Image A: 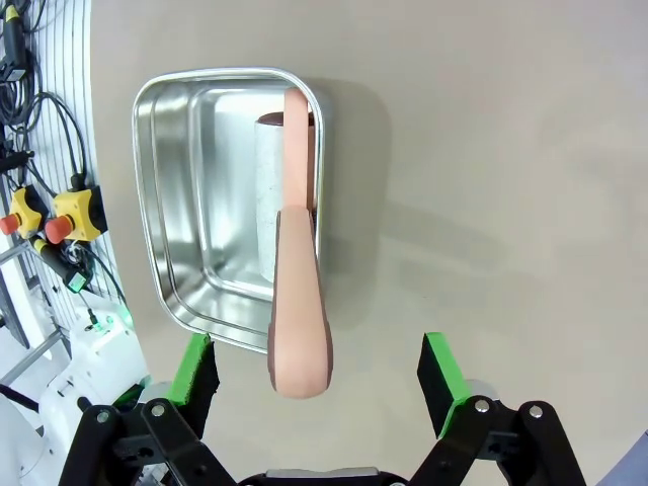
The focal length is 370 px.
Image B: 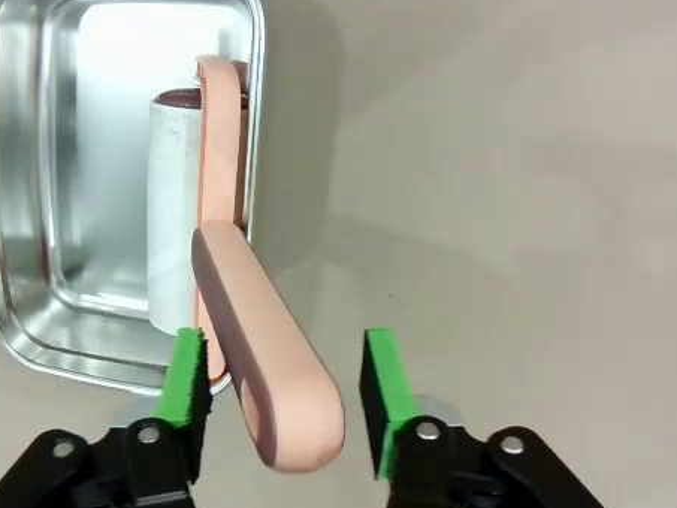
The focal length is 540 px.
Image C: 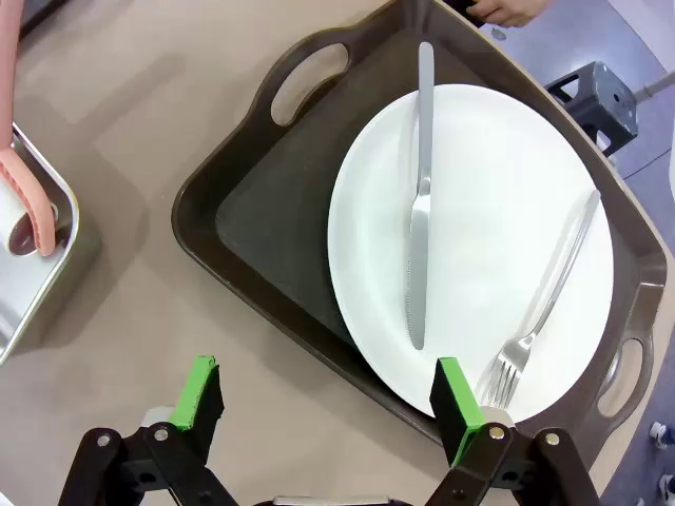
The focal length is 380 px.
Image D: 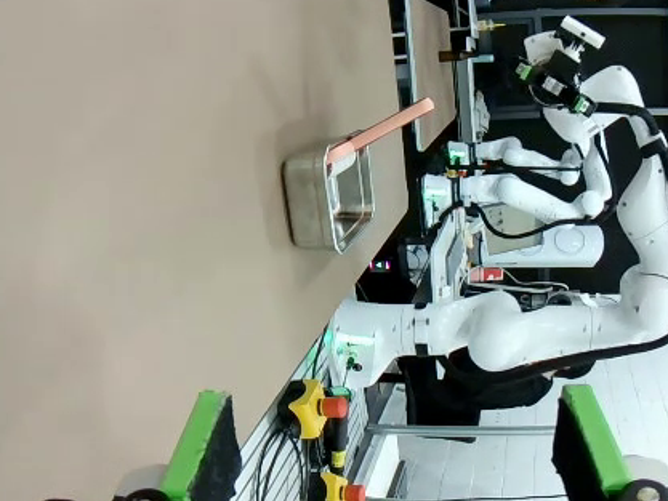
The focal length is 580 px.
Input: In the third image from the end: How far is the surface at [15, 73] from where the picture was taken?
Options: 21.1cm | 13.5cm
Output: 21.1cm
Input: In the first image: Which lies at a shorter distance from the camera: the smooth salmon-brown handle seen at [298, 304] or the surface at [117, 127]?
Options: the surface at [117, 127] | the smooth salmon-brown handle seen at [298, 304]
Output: the smooth salmon-brown handle seen at [298, 304]
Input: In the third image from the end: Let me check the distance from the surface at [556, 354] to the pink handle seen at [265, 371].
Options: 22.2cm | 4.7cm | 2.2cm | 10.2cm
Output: 22.2cm
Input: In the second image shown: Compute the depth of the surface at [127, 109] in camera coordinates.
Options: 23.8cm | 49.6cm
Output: 23.8cm
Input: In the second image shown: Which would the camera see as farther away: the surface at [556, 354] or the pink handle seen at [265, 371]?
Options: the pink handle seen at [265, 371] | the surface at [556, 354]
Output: the surface at [556, 354]
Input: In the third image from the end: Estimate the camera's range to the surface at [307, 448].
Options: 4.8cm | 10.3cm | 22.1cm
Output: 10.3cm
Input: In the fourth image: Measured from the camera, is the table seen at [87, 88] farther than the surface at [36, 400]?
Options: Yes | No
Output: Yes
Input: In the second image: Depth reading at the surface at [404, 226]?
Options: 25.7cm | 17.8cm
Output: 25.7cm
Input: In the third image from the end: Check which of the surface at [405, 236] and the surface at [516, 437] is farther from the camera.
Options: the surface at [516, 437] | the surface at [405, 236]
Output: the surface at [405, 236]
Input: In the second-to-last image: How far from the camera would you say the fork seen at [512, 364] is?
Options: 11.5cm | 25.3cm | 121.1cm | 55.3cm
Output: 25.3cm
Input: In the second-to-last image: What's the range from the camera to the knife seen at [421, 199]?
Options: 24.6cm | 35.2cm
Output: 24.6cm
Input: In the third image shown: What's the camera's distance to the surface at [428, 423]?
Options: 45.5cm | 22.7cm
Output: 22.7cm
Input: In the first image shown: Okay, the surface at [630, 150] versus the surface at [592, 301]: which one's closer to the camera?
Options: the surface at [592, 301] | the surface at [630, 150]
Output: the surface at [630, 150]
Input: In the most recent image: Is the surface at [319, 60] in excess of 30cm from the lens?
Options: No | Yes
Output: Yes
